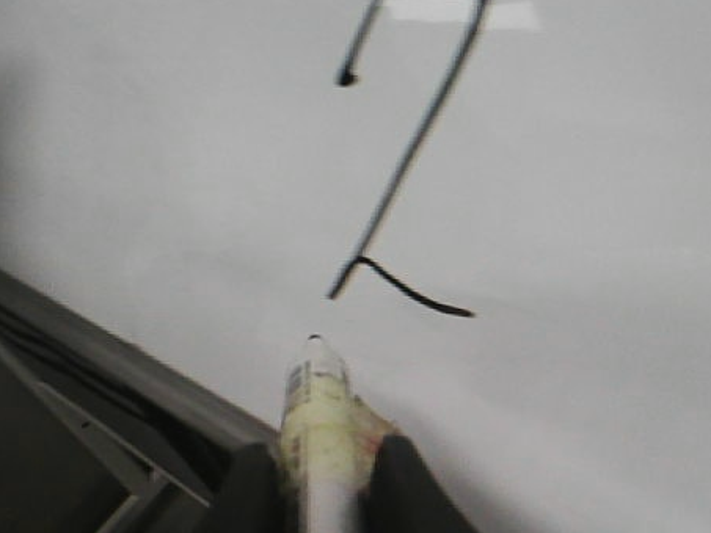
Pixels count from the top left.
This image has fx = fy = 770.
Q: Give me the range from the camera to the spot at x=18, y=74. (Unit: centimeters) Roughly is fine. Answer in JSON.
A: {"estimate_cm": 38}
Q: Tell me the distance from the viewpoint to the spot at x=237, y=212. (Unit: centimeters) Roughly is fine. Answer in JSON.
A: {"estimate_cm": 29}
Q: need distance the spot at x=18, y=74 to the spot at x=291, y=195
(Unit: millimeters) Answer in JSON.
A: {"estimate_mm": 194}
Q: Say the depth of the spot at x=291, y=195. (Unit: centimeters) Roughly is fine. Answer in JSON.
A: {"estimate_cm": 27}
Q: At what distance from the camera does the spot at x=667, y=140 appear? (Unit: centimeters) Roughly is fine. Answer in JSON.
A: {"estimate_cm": 18}
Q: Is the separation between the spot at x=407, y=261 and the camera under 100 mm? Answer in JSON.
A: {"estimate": false}
